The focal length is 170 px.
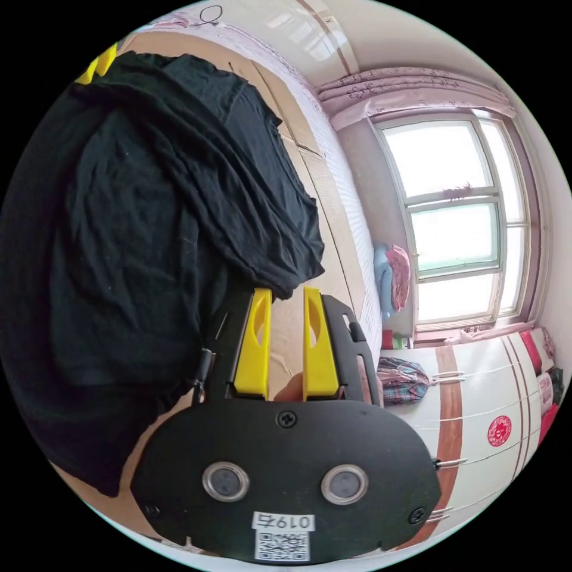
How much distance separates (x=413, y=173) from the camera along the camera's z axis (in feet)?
5.690

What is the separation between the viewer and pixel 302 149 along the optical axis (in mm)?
566

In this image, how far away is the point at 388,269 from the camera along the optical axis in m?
1.735

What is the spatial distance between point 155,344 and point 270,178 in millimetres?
383

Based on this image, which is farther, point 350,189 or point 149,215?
point 350,189

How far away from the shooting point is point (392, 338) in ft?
8.664

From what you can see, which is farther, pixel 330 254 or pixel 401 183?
pixel 401 183

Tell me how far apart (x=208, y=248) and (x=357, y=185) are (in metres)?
2.541

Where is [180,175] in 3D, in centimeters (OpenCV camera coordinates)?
(-13.4, -14.5, 15.6)

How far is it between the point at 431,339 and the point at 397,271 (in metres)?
2.006

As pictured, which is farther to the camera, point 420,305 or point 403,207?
point 420,305

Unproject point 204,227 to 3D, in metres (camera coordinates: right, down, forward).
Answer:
(-0.103, -0.079, 0.185)

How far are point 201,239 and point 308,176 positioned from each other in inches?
22.31

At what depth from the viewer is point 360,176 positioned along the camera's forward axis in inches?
74.63

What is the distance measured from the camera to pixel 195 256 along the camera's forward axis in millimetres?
171

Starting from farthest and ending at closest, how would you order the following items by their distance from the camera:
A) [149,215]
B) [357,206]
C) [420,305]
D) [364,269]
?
[420,305]
[357,206]
[364,269]
[149,215]

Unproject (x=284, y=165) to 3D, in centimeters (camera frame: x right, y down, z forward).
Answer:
(-0.7, -35.3, 39.5)

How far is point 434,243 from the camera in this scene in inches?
81.46

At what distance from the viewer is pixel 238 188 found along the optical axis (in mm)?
241

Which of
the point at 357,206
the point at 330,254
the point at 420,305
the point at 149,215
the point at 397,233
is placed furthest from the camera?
the point at 420,305

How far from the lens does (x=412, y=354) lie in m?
2.133

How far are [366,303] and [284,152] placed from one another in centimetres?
111.0

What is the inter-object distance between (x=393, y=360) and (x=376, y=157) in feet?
9.514
